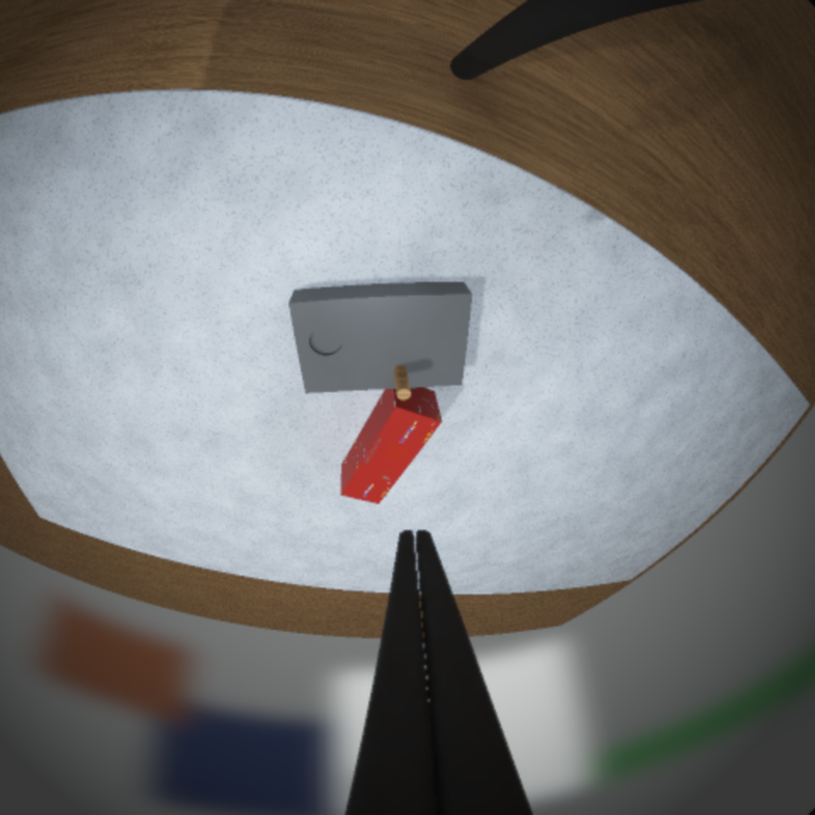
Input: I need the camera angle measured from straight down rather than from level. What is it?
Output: around 41°
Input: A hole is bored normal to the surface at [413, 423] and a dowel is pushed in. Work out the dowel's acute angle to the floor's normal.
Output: around 1°
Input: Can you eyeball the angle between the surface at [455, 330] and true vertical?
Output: around 90°
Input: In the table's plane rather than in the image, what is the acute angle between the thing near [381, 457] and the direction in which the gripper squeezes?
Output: around 65°
